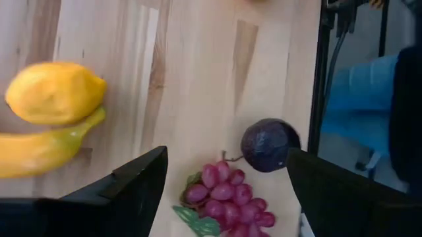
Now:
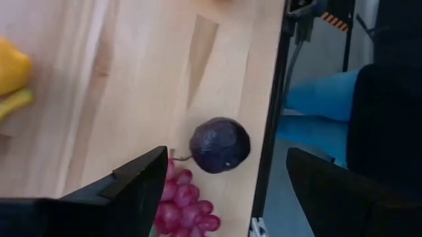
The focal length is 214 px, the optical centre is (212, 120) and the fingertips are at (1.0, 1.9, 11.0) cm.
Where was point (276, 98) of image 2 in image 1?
[319, 92]
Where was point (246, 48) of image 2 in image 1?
[286, 48]
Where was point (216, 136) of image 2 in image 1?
[268, 138]
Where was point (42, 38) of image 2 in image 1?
[108, 60]
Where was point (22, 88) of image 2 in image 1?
[99, 107]
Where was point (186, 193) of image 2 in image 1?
[244, 192]
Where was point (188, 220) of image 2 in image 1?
[247, 217]
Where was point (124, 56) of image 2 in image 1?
[176, 66]
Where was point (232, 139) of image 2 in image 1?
[284, 140]
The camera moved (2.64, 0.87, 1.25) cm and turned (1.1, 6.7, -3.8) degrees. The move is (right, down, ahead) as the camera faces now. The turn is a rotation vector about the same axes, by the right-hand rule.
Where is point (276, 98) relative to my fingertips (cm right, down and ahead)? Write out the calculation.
Match in image 1: (319, 92)
Lens distortion: small
With the camera's turn undone = (319, 92) rotated by (-1.1, -6.7, 3.8) degrees = (291, 103)
Parallax in x = 291 - 276 = 15 px
Pixels from centre = 291 - 212 = 79 px
Depth = (focal length * move right - pixels from centre * move ahead) / parallax = (214 * 2.64 - 79 * 1.25) / 15 = (564.96 - 98.75) / 15 = 466.21 / 15 = 31.1 cm
Right of the camera = (x - centre x) * depth / focal length = (276 - 212) * 31.1 / 214 = 9.3 cm
Down from the camera = (y - centre y) * depth / focal length = (98 - 120) * 31.1 / 214 = -3.2 cm
Offset = (right, down, depth) - fingertips = (9.3, -3.2, 31.1) - (1.0, 1.9, 11.0) = (8.3, -5.1, 20.1) cm
Would the fingertips close on that exact spot? no
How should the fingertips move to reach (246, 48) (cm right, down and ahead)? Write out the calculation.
Match in image 1: (286, 48)
Lens distortion: small
With the camera's turn undone = (286, 48) rotated by (-1.1, -6.7, 3.8) degrees = (263, 59)
Parallax in x = 263 - 246 = 17 px
Pixels from centre = 263 - 212 = 51 px
Depth = (focal length * move right - pixels from centre * move ahead) / parallax = (214 * 2.64 - 51 * 1.25) / 17 = (564.96 - 63.75) / 17 = 501.21 / 17 = 29.5 cm
Right of the camera = (x - centre x) * depth / focal length = (246 - 212) * 29.5 / 214 = 4.7 cm
Down from the camera = (y - centre y) * depth / focal length = (48 - 120) * 29.5 / 214 = -9.9 cm
Offset = (right, down, depth) - fingertips = (4.7, -9.9, 29.5) - (1.0, 1.9, 11.0) = (3.7, -11.8, 18.5) cm
Would the fingertips close on that exact spot? no
